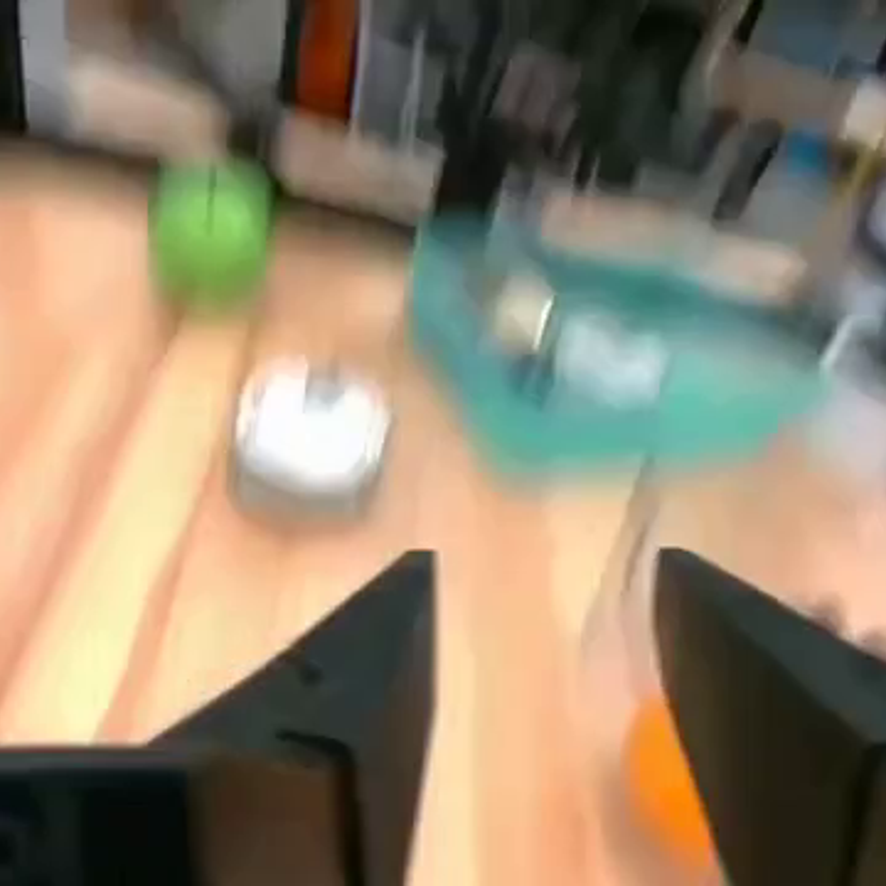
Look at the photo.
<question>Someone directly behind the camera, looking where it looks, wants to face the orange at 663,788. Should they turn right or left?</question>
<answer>right</answer>
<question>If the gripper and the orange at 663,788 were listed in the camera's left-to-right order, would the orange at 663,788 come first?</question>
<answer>no</answer>
